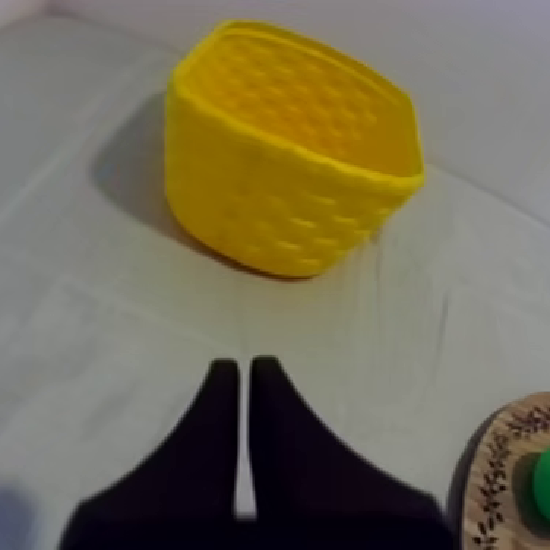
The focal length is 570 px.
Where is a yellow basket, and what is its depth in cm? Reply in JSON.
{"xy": [296, 167], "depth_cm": 35.6}
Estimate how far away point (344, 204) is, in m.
0.376
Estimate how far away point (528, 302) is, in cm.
53.8
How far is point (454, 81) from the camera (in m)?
0.626
